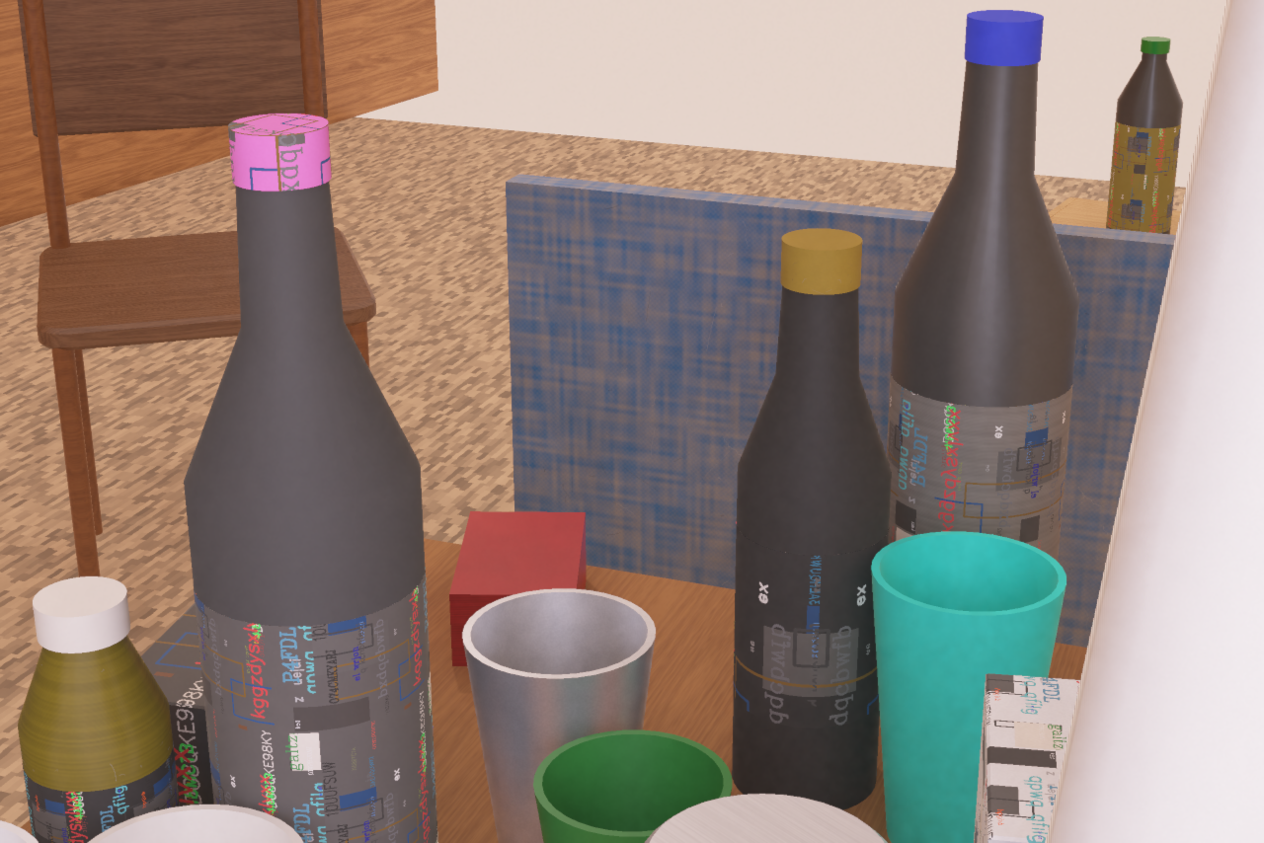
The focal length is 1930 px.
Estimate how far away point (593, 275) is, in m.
1.16
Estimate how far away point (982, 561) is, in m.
0.75
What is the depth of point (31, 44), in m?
2.70
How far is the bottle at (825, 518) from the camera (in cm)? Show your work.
Real size ≈ 5.8 cm
Opposite edges: (736, 514), (888, 521)
Apparent size = √((888 - 736)² + (521 - 514)²) = 152 px
Distance = focal length · real size / apparent size = 1930 · 5.8 / 152 = 73.6 cm
